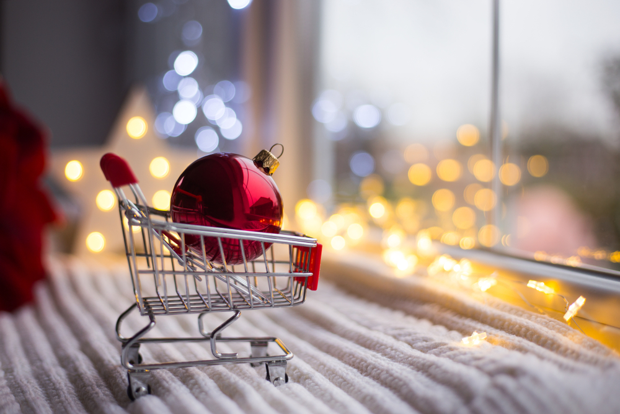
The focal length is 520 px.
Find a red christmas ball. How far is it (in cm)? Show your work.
Pixel: (227, 203)
Endpoints: (179, 176), (278, 232)
Size in pixels = √((278 − 179)² + (232 − 176)²) = 114 px
True size ≈ 5.8 cm
Depth = focal length × true size ÷ size in pixels = 520 × 5.8 ÷ 114 = 26.5 cm
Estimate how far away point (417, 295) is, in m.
0.368
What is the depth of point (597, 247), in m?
0.363
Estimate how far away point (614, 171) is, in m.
0.355
